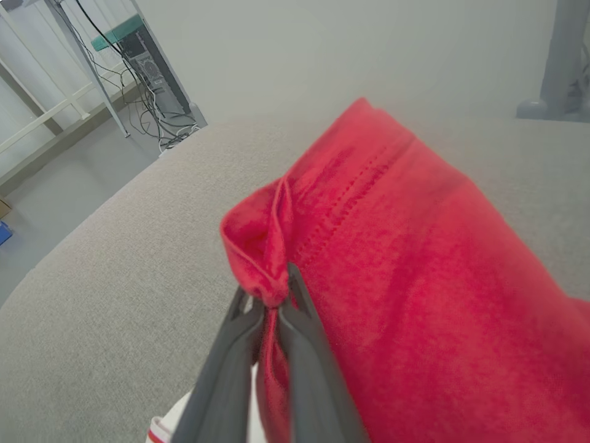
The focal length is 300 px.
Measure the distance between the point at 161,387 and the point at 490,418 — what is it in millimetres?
184

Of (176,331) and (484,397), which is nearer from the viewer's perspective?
(484,397)

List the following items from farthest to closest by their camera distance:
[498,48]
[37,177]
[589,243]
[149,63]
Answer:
[37,177], [149,63], [498,48], [589,243]

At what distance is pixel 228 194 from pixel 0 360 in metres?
0.288

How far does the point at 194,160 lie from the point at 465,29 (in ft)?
1.464

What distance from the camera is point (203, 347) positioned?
206mm

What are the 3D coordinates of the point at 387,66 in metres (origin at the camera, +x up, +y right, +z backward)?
(0.281, 0.166, -0.557)

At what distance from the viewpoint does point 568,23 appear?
393mm

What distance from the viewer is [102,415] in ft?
0.638

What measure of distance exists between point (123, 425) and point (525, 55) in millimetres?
624

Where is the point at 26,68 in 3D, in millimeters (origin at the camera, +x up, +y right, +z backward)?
(789, -1380, -1377)

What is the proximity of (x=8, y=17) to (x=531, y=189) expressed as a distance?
2.095m

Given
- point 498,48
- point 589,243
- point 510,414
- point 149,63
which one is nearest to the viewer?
point 510,414

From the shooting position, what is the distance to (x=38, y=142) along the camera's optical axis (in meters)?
1.487

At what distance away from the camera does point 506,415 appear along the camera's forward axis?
0.400 ft

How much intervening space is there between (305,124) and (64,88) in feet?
5.718

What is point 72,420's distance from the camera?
7.83 inches

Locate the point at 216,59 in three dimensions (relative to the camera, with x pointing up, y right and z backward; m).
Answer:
(0.412, -0.199, -0.745)

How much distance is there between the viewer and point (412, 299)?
0.152m

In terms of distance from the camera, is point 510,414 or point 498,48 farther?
point 498,48

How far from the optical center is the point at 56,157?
5.107 feet

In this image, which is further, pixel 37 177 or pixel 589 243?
pixel 37 177

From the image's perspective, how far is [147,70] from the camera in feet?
3.974
